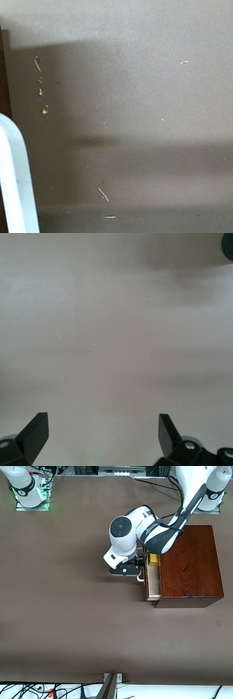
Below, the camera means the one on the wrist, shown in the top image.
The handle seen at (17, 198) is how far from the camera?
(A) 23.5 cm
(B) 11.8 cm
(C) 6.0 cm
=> B
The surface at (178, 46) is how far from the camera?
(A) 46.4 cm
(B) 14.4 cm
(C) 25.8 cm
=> C
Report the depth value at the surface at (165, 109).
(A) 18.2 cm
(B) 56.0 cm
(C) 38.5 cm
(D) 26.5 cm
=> D
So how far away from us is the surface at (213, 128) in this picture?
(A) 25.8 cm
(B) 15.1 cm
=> A
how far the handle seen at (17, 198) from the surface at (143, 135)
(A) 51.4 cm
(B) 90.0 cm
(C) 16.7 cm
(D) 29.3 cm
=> C
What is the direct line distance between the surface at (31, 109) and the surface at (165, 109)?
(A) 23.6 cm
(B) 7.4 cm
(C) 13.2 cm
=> C
